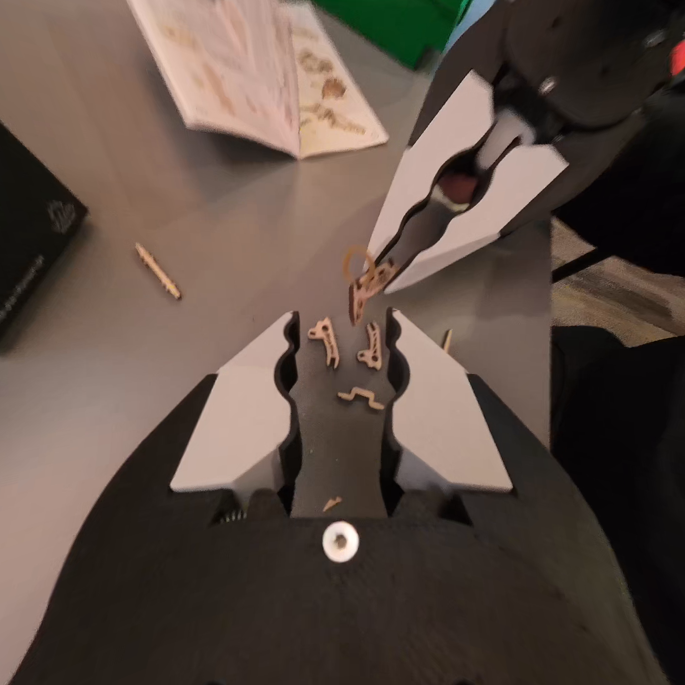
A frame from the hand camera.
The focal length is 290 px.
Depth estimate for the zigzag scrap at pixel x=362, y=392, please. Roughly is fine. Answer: 19 centimeters
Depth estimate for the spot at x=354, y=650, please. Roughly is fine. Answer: 4 centimeters
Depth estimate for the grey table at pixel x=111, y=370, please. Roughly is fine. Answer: 16 centimeters
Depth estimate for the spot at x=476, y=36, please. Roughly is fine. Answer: 13 centimeters
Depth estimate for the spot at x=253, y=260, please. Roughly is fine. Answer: 20 centimeters
